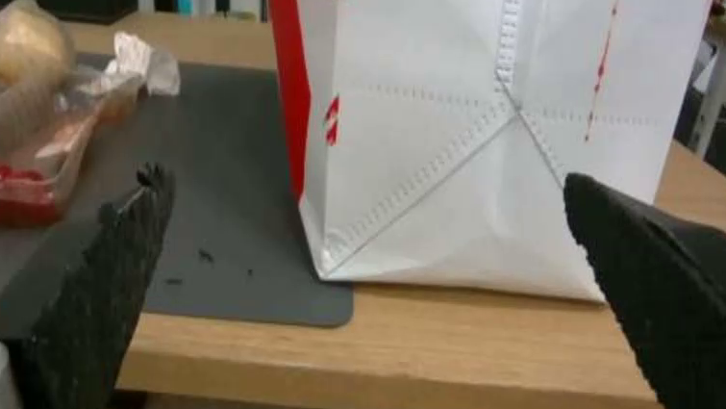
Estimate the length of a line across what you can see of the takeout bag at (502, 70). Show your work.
Actual size ≈ 24.4 cm
Endpoints: (277, 70), (690, 70)
Apparent size = 690 − 277 = 413 px
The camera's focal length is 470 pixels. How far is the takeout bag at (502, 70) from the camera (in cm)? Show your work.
Distance = focal length × actual size / apparent size = 470 × 24.4 / 413 = 27.8 cm
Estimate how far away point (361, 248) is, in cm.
29.2
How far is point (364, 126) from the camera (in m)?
0.275
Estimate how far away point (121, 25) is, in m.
0.756
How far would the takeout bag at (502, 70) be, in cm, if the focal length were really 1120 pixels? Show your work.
Distance = focal length × actual size / apparent size = 1120 × 24.4 / 413 = 66.2 cm
